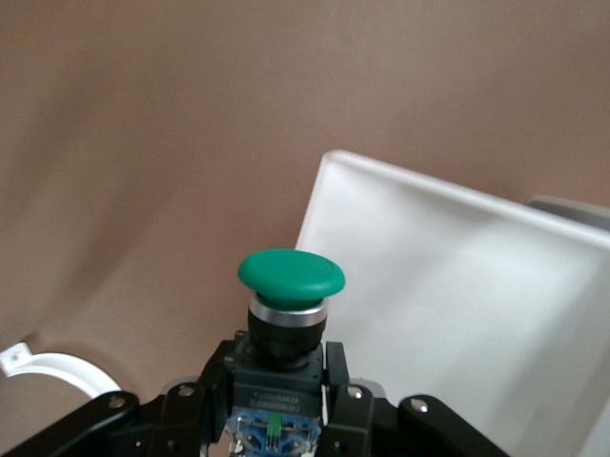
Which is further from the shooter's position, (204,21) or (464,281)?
(204,21)

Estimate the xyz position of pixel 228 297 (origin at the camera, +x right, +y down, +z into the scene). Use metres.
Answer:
(-0.074, 0.063, 0.345)

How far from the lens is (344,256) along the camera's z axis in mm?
240

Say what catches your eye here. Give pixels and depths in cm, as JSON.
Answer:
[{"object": "round green cap", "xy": [289, 286], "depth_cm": 13.2}, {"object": "brown worktop", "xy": [144, 142], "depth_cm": 32.1}, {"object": "shallow white plastic drawer", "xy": [448, 305], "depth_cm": 23.7}, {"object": "curved white strip", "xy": [58, 373], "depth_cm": 36.3}]

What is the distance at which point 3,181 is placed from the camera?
34.4 cm

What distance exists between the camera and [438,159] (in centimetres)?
29.7

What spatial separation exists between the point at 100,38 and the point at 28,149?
0.123 m

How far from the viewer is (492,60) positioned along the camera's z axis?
27.7 centimetres

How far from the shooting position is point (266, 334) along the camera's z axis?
135 mm

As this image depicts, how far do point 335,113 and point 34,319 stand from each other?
36.2cm

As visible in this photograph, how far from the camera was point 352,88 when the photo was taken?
11.52 inches

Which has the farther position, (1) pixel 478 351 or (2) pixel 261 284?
(1) pixel 478 351

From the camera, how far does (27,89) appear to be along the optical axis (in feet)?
1.055

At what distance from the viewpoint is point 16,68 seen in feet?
1.045

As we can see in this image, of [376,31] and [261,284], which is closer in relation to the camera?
[261,284]

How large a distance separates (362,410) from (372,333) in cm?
14.2

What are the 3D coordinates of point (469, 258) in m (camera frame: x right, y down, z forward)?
(0.100, 0.018, 0.228)

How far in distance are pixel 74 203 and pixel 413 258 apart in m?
0.306
